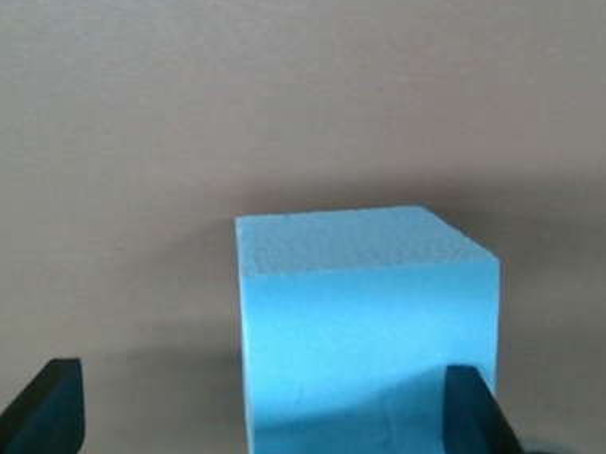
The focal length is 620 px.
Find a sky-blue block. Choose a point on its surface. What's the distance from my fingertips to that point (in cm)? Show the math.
Where the fingertips would meet: at (269, 376), depth ≈ 16.4 cm
Sky-blue block: at (364, 300), depth ≈ 13.9 cm
Ahead = object depth - fingertip depth = 13.9 - 16.4 = -2.5 cm
Right of the fingertips ≈ 2.3 cm
Down from the fingertips ≈ -2.6 cm
Distance = sqrt(ahead^2 + right^2 + down^2) = sqrt((-2.5)^2 + 2.3^2 + (-2.6)^2) = 4.3 cm
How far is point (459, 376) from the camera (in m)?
0.14
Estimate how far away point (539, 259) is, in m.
0.20
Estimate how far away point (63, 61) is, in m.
0.19
